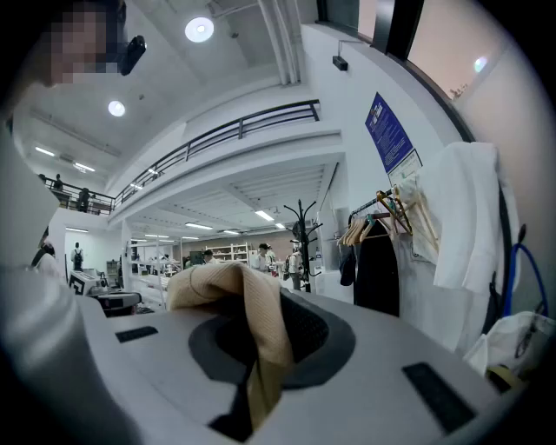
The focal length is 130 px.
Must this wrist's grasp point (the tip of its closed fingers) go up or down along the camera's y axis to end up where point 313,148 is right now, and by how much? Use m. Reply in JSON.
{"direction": "up", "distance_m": 0.991}

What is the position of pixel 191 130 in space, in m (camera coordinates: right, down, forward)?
(-2.239, -2.382, 2.608)

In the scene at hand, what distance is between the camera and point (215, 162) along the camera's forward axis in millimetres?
1772

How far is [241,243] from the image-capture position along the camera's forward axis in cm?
551.1

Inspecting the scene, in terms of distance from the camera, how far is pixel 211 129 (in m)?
2.40

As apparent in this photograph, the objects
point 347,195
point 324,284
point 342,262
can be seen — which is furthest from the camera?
point 347,195

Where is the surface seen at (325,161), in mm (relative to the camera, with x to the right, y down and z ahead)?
(623, -821, 1593)

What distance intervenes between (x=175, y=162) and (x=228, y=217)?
2.55 meters

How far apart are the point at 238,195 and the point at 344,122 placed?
2284 millimetres

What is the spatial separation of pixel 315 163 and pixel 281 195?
1.72 meters

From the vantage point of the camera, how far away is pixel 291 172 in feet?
7.50

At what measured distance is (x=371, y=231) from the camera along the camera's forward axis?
0.64 metres

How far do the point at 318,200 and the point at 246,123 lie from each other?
8.969 feet

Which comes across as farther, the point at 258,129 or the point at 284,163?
the point at 258,129

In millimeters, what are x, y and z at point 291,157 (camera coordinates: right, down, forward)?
(163, -811, 1525)

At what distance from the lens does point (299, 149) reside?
1522mm

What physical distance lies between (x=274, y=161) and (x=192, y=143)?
2.20 metres

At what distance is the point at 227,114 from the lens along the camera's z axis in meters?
2.38

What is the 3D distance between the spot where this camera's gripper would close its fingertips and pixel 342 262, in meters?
1.15

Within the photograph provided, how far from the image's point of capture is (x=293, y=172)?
7.517ft

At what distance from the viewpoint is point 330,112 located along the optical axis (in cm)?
145.2

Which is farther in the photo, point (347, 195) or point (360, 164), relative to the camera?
point (347, 195)

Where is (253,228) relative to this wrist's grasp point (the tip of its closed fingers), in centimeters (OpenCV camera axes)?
(-105.5, 16.5, 537.4)

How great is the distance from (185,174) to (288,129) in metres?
1.81

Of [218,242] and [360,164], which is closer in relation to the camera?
[360,164]

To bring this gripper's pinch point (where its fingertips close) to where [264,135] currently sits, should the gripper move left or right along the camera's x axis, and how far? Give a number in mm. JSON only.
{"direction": "left", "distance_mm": 175}

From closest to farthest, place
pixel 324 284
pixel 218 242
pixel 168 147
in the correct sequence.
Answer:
pixel 324 284, pixel 168 147, pixel 218 242
